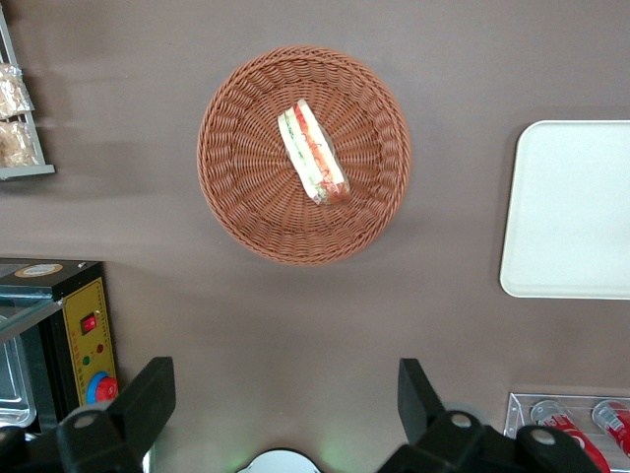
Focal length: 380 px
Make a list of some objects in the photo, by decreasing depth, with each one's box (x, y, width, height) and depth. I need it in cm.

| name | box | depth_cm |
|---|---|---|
| round wicker basket | [198, 46, 212, 219] | 57.5 |
| white rectangular tray | [500, 120, 130, 180] | 57.0 |
| plastic wrapped bread | [0, 121, 39, 47] | 56.1 |
| black yellow toaster oven | [0, 258, 118, 176] | 53.8 |
| plastic wrapped bread | [278, 100, 72, 105] | 47.9 |

